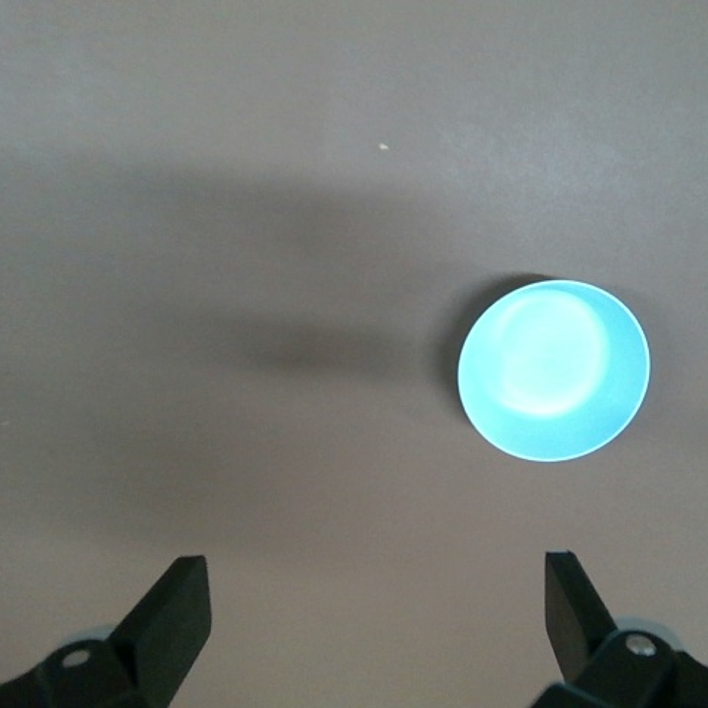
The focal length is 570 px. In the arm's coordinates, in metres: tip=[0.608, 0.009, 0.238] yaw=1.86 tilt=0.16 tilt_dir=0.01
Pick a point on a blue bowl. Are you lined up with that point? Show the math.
Blue bowl: pixel (553, 368)
Going straight down, the gripper lands at: (411, 348)
Offset right in the image ≈ 0.097 m
Offset up in the image ≈ -0.012 m
Image right, in the arm's axes = (cos(yaw), sin(yaw)) = (cos(1.86), sin(1.86)) = (-0.285, 0.958)
Image up, in the arm's axes = (-sin(yaw), cos(yaw)) = (-0.958, -0.285)
Move = offset right × image right + offset up × image up = 0.097 × (-0.285, 0.958) + (-0.012) × (-0.958, -0.285) = (-0.016, 0.096) m
New position = tip + move = (0.608, 0.009) + (-0.016, 0.096) = (0.592, 0.105) m
Distance to move = √((-0.016)² + 0.096²) = 0.097 m
Lined up (within 0.02 m)? 0.097 ≥ 0.02, so no
